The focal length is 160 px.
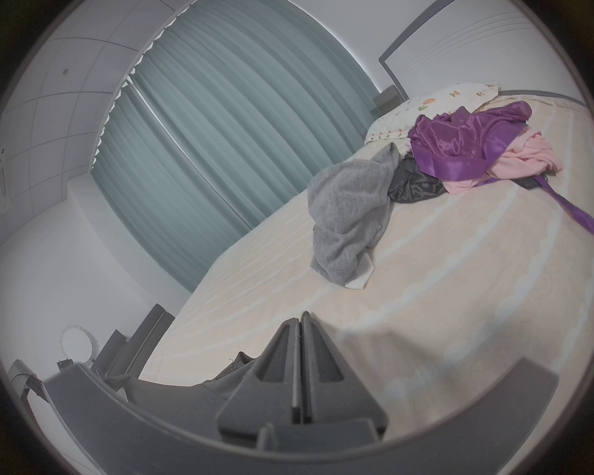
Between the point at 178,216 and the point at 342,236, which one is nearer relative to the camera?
the point at 342,236

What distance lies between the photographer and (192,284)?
2.018 metres

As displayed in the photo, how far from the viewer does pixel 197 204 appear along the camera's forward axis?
1.452 metres

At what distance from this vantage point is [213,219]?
1.523 m

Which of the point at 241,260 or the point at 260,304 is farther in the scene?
the point at 241,260

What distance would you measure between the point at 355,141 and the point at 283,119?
65.2cm

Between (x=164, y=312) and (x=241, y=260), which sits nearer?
(x=241, y=260)

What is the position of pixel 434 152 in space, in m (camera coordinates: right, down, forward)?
(0.225, -0.137, 0.190)

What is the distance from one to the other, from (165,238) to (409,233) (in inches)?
91.48

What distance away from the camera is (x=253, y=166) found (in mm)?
1309

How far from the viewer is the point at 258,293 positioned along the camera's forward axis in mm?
372

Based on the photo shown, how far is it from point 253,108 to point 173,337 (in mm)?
1646

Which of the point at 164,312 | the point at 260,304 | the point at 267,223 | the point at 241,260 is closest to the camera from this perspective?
the point at 260,304

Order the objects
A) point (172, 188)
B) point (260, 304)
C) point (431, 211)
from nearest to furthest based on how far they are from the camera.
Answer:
1. point (431, 211)
2. point (260, 304)
3. point (172, 188)

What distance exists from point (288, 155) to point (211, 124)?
765 millimetres

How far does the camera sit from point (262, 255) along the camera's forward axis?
22.24 inches

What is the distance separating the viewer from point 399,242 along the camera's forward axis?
8.23 inches

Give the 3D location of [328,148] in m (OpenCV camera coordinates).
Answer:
(0.272, -0.764, 1.262)

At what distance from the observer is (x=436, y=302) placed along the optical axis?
0.387 ft

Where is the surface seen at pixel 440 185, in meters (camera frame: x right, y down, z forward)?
(0.245, -0.088, 0.208)

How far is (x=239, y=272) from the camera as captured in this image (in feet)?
1.933

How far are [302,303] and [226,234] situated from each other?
154.6 centimetres

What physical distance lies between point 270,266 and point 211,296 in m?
0.367
